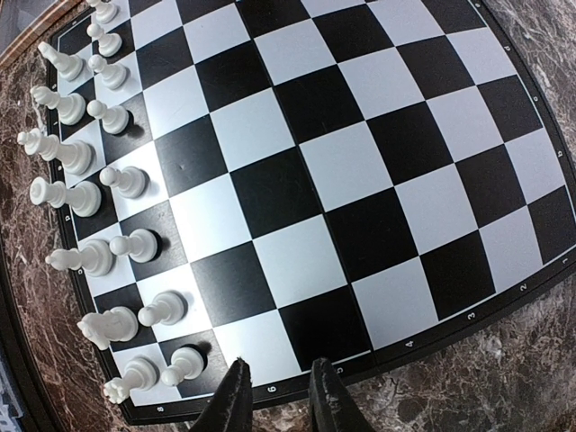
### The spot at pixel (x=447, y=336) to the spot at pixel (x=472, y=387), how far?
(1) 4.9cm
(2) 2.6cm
(1)

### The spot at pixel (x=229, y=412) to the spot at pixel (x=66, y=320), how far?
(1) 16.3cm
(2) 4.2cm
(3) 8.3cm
(1)

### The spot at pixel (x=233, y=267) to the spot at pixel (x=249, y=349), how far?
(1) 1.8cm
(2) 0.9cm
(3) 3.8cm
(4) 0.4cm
(3)

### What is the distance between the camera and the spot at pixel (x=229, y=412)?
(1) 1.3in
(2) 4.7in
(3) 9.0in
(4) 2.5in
(4)

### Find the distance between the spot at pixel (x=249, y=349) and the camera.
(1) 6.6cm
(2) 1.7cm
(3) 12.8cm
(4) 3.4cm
(3)

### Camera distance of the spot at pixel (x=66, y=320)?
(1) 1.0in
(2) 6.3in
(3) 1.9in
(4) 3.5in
(2)

